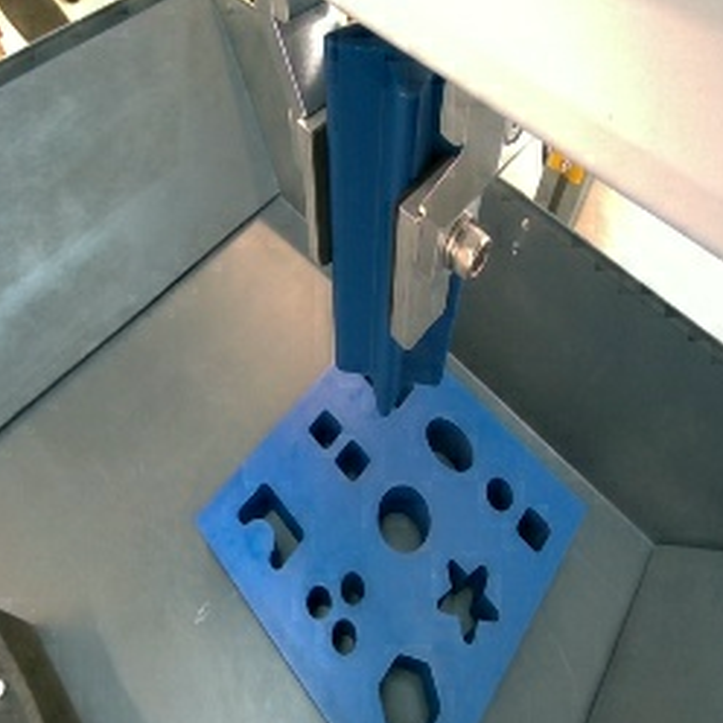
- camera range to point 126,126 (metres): 0.493
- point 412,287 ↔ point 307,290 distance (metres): 0.419
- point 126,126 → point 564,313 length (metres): 0.474
